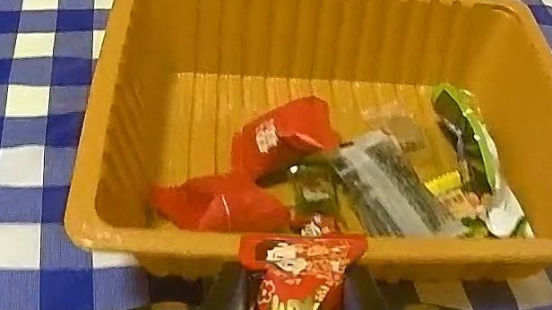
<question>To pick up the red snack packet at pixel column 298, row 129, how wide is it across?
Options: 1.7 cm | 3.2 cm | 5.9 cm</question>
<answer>3.2 cm</answer>
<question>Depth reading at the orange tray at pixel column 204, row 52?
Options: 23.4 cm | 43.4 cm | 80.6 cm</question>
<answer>43.4 cm</answer>
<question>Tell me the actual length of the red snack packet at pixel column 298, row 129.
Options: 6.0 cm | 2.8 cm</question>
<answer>6.0 cm</answer>
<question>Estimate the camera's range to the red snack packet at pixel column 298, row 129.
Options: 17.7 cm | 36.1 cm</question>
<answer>36.1 cm</answer>
